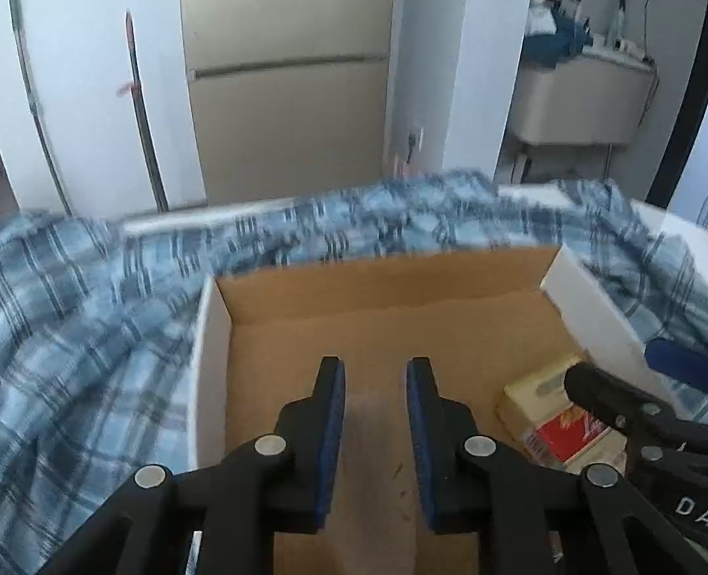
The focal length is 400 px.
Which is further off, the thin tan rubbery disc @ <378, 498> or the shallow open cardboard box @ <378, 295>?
the shallow open cardboard box
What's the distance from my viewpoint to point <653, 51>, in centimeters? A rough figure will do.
It's 127 cm away.
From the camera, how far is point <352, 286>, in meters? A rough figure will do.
Maybe 0.25 m.
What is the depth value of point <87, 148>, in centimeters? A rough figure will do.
124 cm or so.
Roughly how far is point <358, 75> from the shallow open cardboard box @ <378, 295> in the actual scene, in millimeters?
Looks like 867 mm.
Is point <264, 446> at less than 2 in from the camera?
No
